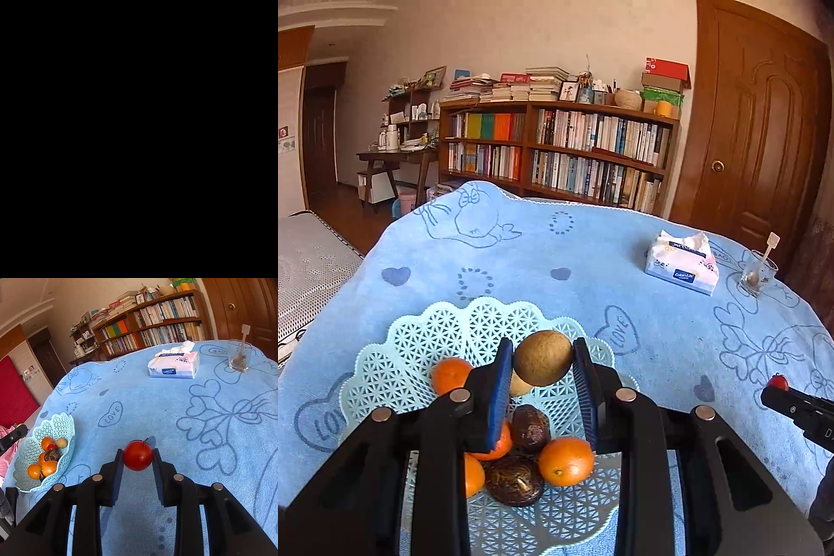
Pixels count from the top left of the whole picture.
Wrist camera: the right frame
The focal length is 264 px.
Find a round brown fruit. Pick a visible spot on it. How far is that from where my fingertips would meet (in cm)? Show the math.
Where the fingertips would meet: at (540, 349), depth ≈ 13.1 cm
Round brown fruit: at (542, 358), depth ≈ 11.0 cm
Ahead = object depth - fingertip depth = 11.0 - 13.1 = -2.1 cm
Right of the fingertips ≈ 0.1 cm
Down from the fingertips ≈ -0.1 cm
Distance = sqrt(ahead^2 + right^2 + down^2) = sqrt((-2.1)^2 + 0.1^2 + (-0.1)^2) = 2.1 cm
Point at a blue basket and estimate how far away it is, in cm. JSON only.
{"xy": [415, 341], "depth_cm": 20.8}
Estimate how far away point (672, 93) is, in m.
0.94
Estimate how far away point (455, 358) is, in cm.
20.7
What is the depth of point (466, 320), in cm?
23.7
